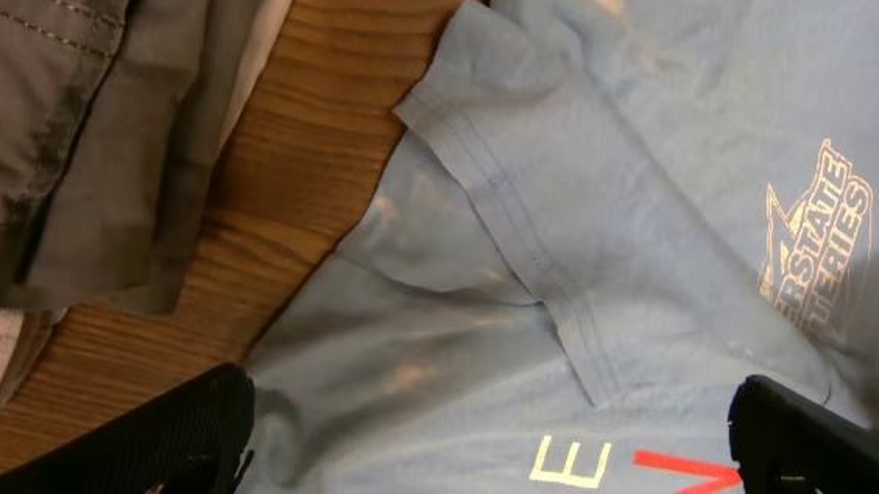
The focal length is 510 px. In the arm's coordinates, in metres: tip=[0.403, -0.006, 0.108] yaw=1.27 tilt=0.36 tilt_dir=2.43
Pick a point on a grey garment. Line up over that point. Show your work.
Grey garment: at (111, 236)
Where the gripper would land: (451, 261)
Gap right in the picture ≈ -0.093 m
Gap up in the picture ≈ 0.023 m
Picture right, in the arm's axes = (cos(yaw), sin(yaw)) = (cos(1.27), sin(1.27)) = (0.296, 0.955)
Picture up, in the arm's axes = (-sin(yaw), cos(yaw)) = (-0.955, 0.296)
Move = gap right · picture right + gap up · picture up = -0.093 · (0.296, 0.955) + 0.023 · (-0.955, 0.296) = (-0.049, -0.082) m
Target = tip + move = (0.403, -0.006) + (-0.049, -0.082) = (0.354, -0.088) m
Distance to move = √((-0.049)² + (-0.082)²) = 0.096 m
Lined up already (within 0.02 m)? 0.096 ≥ 0.02, so no
